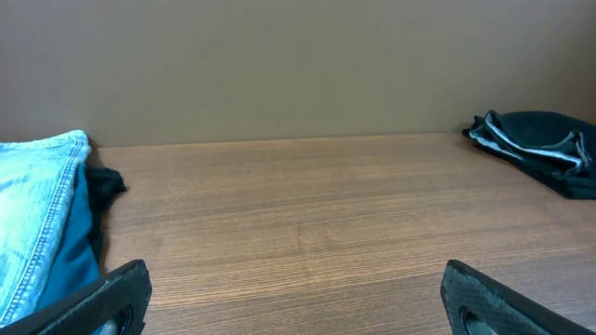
How far left or right should I steer the arm to line up with the shorts at (33, 205)? Report lengths in centimetres. Answer: 28.6 cm to the left
How far ahead of your fingertips is the shorts at (33, 205), counting only the way the gripper faces? Report lengths in centimetres. Answer: 20.1 cm
